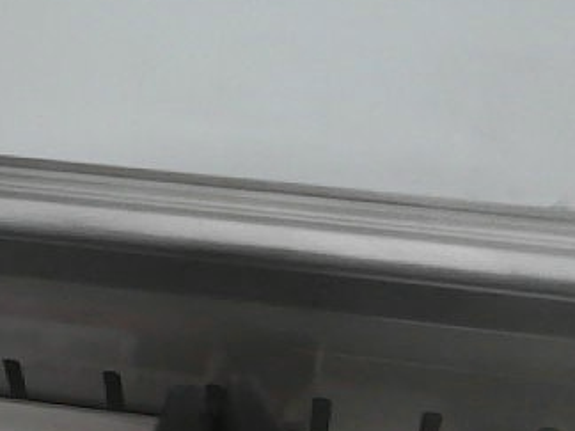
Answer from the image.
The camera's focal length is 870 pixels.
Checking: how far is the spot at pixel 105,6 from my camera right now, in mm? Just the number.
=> 233
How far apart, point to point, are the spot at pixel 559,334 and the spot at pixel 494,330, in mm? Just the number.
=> 17
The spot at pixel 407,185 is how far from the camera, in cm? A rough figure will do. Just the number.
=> 23
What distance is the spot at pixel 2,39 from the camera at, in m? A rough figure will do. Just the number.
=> 0.23
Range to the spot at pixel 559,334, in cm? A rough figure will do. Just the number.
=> 24
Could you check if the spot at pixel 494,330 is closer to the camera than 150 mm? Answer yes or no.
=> No.
